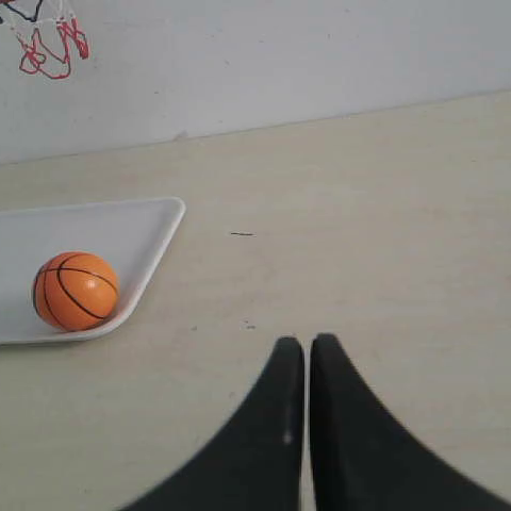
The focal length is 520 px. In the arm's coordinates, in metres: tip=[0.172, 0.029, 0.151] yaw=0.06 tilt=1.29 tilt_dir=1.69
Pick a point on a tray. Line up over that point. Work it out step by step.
Tray: pixel (129, 233)
Where the gripper would land: below the image
Error right in the image: about -0.202 m
Error up in the image: about 0.335 m
Image right, in the arm's axes = (cos(yaw), sin(yaw)) = (cos(0.06), sin(0.06)) = (0.998, 0.060)
Image up, in the arm's axes = (-sin(yaw), cos(yaw)) = (-0.060, 0.998)
Move = error right * image right + error up * image up = -0.202 * (0.998, 0.060) + 0.335 * (-0.060, 0.998) = (-0.222, 0.322) m
Target = tip + move = (0.172, 0.029) + (-0.222, 0.322) = (-0.050, 0.351) m
Distance to move = sqrt((-0.222)^2 + 0.322^2) = 0.391 m
Lined up before the move (within 0.02 m)? 0.391 >= 0.02, so no
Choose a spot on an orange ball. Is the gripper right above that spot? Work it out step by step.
Orange ball: pixel (77, 287)
Where the gripper would land: below the image
Error right in the image: about -0.185 m
Error up in the image: about 0.201 m
Image right, in the arm's axes = (cos(yaw), sin(yaw)) = (cos(0.06), sin(0.06)) = (0.998, 0.060)
Image up, in the arm's axes = (-sin(yaw), cos(yaw)) = (-0.060, 0.998)
Move = error right * image right + error up * image up = -0.185 * (0.998, 0.060) + 0.201 * (-0.060, 0.998) = (-0.197, 0.189) m
Target = tip + move = (0.172, 0.029) + (-0.197, 0.189) = (-0.025, 0.218) m
Distance to move = sqrt((-0.197)^2 + 0.189^2) = 0.273 m
Lined up (within 0.02 m)? 0.273 >= 0.02, so no
